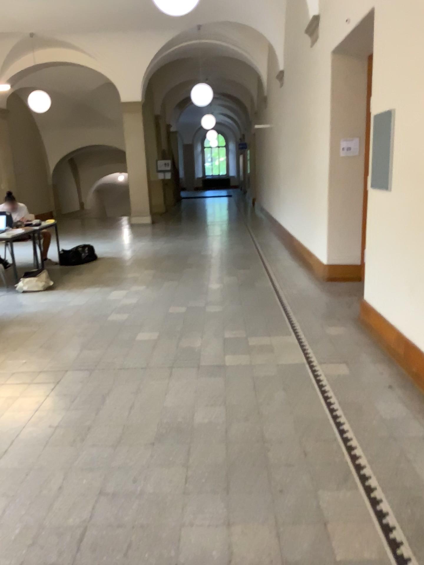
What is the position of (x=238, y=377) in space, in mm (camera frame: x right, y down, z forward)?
(196, 725, 3314)

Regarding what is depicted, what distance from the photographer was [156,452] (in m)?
2.45

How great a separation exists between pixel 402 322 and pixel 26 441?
265cm

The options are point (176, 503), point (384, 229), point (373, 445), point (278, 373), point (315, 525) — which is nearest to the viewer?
point (315, 525)

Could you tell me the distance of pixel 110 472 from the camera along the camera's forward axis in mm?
2307

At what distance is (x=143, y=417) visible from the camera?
111 inches

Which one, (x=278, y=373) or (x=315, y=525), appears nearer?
(x=315, y=525)

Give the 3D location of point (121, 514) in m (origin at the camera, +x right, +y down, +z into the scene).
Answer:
(-0.39, 1.04, 2.03)

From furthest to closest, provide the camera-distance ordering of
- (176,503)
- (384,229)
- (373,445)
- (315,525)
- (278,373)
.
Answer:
(384,229), (278,373), (373,445), (176,503), (315,525)

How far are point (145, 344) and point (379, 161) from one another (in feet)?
8.00

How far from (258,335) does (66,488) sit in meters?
2.25

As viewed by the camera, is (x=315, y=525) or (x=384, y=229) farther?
(x=384, y=229)

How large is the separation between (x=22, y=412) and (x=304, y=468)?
1.76m

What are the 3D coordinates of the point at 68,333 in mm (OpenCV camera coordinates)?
(-1337, 535, 4340)

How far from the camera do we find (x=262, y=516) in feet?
6.52

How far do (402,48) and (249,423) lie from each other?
2727 millimetres

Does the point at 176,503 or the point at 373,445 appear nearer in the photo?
the point at 176,503

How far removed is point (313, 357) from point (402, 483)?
1.51m

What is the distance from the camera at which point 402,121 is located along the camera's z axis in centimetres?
331

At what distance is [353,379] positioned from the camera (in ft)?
10.5

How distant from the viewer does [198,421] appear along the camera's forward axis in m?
2.75

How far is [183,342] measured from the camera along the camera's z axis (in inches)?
158

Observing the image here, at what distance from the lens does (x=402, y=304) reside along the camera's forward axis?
11.2ft
